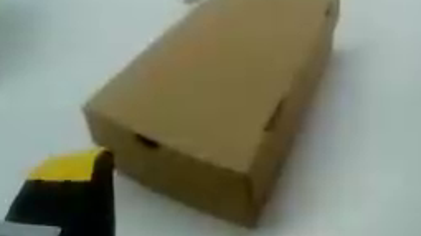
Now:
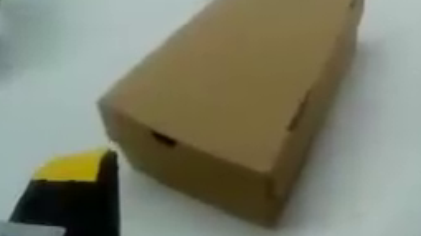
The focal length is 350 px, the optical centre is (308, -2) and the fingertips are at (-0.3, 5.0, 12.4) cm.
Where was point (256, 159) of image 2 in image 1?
[235, 160]
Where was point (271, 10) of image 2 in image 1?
[248, 18]
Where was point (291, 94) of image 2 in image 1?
[268, 97]
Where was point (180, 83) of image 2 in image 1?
[162, 88]
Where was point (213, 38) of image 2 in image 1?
[193, 45]
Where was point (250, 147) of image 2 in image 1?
[229, 149]
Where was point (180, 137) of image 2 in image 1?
[163, 140]
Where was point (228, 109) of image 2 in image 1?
[208, 112]
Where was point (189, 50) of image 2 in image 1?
[169, 57]
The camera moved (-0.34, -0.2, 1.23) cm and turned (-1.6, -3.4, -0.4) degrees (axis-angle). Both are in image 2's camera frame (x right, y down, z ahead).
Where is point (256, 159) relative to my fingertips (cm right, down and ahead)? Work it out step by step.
In image 1: (235, 160)
Lens distortion: too large to triangulate
Estimated depth ≈ 20.1 cm
Right of the camera ≈ -3.2 cm
Down from the camera ≈ 10.1 cm
From the fingertips = (right, down, depth) - fingertips = (-3.2, 10.1, 20.1) - (-0.3, 5.0, 12.4) = (-2.9, 5.1, 7.7) cm
Would closing now pinch that exact spot? no
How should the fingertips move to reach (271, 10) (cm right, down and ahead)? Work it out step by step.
In image 1: (248, 18)
Lens distortion: small
Without the rotation = (248, 18) rotated by (1.6, 3.4, 0.4) degrees = (269, 8)
Shift in x = 269 - 271 = -2 px, too small to triangulate
Estimated depth ≈ 37.1 cm
Right of the camera = (x - centre x) × depth / focal length = (271 - 308) × 37.1 / 350 = -3.9 cm
Down from the camera = (y - centre y) × depth / focal length = (10 - (-2)) × 37.1 / 350 = 1.3 cm
From the fingertips = (right, down, depth) - fingertips = (-3.9, 1.3, 37.1) - (-0.3, 5.0, 12.4) = (-3.6, -3.7, 24.7) cm
Would closing now pinch that exact spot? no
